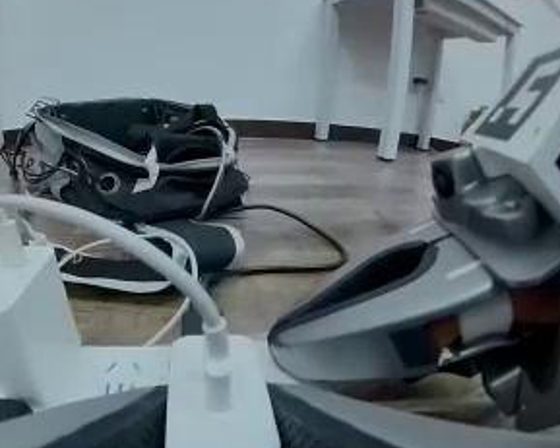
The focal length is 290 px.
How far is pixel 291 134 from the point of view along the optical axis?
5.061ft

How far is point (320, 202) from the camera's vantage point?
1.774 feet

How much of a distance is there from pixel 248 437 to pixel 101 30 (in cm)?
152.9

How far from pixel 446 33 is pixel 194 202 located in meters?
1.705

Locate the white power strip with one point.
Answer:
(92,377)

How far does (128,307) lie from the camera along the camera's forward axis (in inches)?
8.35

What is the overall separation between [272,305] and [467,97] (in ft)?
7.704

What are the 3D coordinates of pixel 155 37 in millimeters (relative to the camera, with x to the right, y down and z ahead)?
(-518, -855, 1126)

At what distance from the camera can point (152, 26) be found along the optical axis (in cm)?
110.1

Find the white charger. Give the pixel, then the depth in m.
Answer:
(221, 408), 0.075 m

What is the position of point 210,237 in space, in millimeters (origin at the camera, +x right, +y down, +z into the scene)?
(-64, 12, 265)

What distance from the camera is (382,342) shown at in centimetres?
11.3

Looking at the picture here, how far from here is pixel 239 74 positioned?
4.380 feet

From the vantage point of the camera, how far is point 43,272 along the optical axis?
3.89 inches

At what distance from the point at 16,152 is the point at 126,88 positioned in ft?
2.777

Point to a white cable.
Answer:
(119, 231)

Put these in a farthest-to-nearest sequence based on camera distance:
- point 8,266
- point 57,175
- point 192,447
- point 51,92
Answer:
1. point 51,92
2. point 57,175
3. point 8,266
4. point 192,447

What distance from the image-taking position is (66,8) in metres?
0.917

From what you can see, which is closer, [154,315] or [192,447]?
[192,447]

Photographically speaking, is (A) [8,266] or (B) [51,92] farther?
(B) [51,92]
